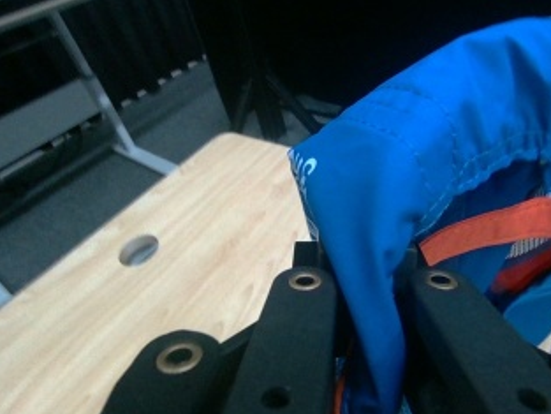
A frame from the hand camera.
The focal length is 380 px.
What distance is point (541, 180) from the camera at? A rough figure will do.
Close to 4 in.
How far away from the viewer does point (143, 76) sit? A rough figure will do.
92 in.
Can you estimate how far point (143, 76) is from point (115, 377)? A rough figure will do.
I'd say 89 in.
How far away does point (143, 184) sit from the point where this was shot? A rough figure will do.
Approximately 67 in.
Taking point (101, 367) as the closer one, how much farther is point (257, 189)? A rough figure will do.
About 6 in further away.
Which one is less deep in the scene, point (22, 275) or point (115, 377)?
Point (115, 377).
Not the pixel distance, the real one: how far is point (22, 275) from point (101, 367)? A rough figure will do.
Around 51 in, point to point.
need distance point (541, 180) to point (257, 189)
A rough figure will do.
Somewhere around 17 in.
